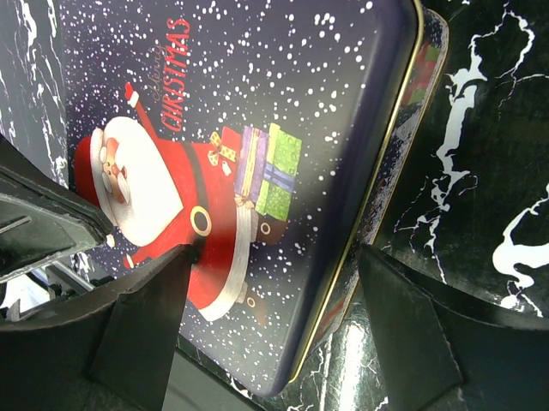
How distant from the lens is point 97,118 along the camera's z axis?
16.5cm

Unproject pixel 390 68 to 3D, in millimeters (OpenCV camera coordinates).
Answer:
(29, -36, 86)

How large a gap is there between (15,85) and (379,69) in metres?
0.466

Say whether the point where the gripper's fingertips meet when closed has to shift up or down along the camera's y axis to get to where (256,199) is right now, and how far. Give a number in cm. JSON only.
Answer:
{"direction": "up", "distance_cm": 2.3}

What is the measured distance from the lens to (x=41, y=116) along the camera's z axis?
369 millimetres

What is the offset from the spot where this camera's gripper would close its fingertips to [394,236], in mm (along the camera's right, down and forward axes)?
(57, -6, 9)

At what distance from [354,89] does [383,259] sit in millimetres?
63

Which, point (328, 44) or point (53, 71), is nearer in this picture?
point (328, 44)

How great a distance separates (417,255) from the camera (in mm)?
154

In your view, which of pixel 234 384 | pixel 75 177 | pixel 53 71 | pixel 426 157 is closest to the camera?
pixel 426 157

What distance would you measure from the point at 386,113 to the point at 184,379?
32.4 cm

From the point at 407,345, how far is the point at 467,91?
0.313 ft

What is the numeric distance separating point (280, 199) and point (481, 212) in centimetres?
8.3

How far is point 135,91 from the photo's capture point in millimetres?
142

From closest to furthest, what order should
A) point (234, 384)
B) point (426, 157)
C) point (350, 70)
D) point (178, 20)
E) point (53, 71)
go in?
1. point (350, 70)
2. point (178, 20)
3. point (426, 157)
4. point (234, 384)
5. point (53, 71)

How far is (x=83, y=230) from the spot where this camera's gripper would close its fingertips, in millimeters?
87

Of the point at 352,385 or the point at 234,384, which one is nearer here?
the point at 352,385

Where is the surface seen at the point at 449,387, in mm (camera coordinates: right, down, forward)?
(37, 39, 72)

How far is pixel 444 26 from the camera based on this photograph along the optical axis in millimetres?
111

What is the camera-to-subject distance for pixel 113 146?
0.535ft

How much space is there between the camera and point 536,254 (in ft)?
0.413

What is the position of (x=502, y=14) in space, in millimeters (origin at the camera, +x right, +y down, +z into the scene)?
(77, -66, 113)

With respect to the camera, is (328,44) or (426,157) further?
(426,157)

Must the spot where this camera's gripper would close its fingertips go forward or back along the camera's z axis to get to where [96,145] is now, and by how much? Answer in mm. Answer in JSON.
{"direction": "forward", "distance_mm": 23}

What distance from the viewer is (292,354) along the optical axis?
13.3 centimetres

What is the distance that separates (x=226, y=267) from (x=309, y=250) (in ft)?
0.138

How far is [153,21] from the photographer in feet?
0.408
